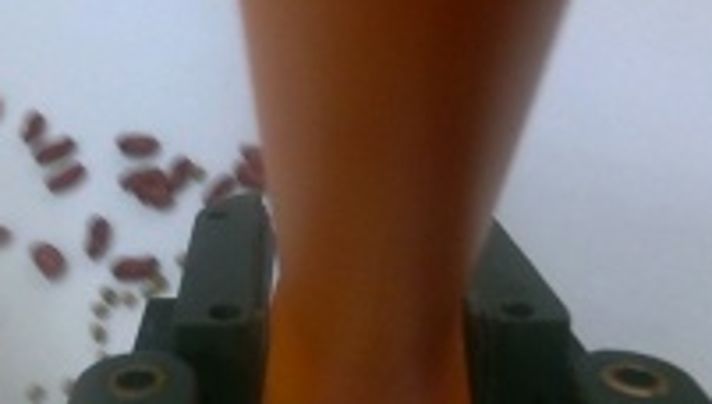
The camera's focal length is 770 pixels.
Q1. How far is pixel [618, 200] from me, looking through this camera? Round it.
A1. 25 cm

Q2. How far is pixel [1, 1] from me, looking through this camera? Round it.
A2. 35 cm

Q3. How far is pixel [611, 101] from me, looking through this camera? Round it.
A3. 28 cm

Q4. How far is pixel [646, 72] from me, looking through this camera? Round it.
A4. 29 cm

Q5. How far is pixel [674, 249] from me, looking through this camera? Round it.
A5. 24 cm

